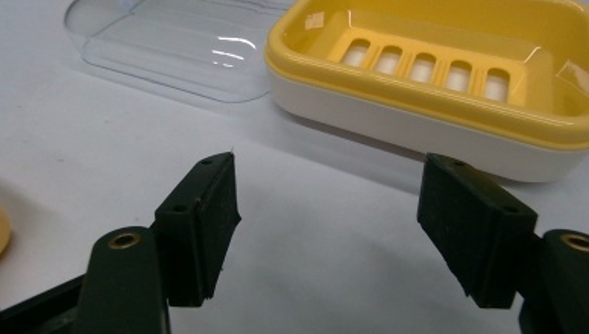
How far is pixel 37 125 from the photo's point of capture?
0.538 feet

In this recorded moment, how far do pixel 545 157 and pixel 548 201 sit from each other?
0.03 m

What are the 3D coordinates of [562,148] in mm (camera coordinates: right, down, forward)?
(86, -6, 103)

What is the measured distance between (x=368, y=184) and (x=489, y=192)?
0.06m

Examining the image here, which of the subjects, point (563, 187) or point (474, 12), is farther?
point (474, 12)

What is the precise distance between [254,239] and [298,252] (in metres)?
0.02

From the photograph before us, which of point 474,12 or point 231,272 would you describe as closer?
point 231,272

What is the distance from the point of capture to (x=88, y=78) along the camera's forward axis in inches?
7.28

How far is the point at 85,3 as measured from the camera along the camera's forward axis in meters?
0.24

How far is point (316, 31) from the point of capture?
0.17 m

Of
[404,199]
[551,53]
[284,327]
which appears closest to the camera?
[284,327]

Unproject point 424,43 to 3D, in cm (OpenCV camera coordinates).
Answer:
(6.9, -6.6, 17.4)

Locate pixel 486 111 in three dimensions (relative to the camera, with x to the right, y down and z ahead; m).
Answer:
(0.063, -0.018, 0.107)

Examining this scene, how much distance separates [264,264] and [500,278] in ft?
0.24

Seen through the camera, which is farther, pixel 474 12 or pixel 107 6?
pixel 107 6

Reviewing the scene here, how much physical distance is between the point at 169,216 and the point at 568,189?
0.487 feet

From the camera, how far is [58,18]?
22.6 cm

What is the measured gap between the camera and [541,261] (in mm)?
61

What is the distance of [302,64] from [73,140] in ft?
0.38

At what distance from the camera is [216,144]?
151mm

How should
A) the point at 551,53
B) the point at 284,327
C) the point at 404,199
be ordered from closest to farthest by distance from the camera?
the point at 284,327 → the point at 404,199 → the point at 551,53

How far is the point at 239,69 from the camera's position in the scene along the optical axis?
0.18 metres

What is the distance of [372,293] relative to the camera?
0.11 meters
